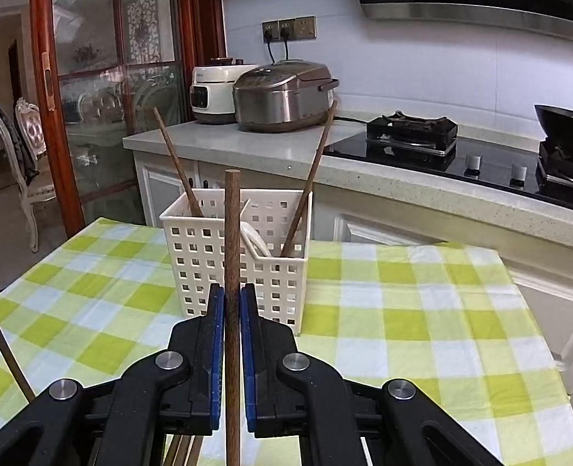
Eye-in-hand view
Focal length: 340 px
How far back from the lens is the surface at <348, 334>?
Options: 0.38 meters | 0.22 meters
0.38 meters
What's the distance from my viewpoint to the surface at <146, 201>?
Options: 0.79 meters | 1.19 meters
1.19 meters
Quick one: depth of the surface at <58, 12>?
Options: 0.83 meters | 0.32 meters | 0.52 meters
0.83 meters
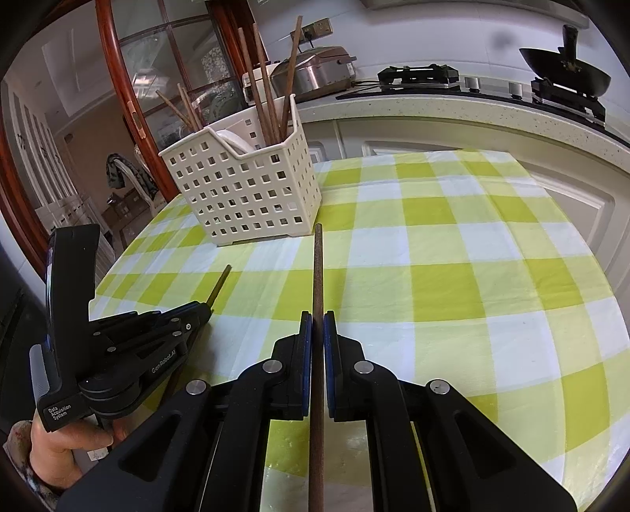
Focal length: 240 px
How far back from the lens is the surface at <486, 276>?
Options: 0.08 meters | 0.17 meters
0.17 meters
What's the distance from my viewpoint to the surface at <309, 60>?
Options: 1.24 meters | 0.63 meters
0.63 meters
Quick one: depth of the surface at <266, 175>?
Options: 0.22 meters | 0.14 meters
0.22 meters
